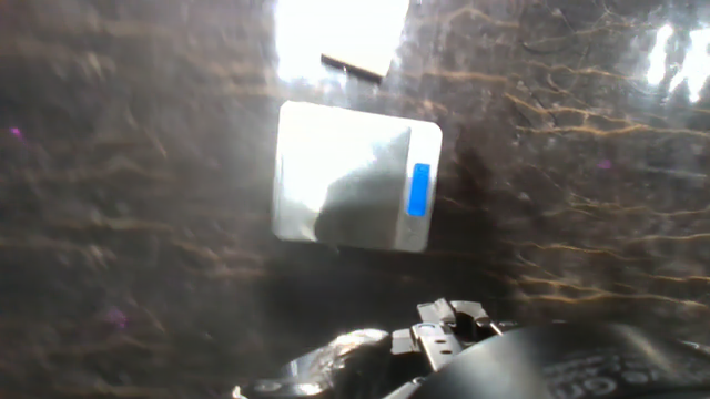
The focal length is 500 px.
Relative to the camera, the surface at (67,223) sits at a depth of 16.0 inches.
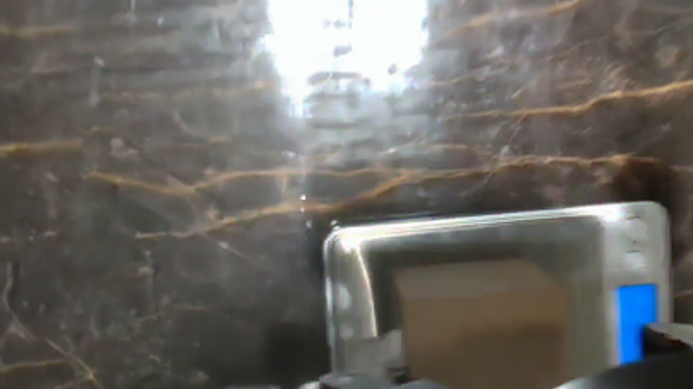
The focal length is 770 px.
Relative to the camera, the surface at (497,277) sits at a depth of 9.9 inches.
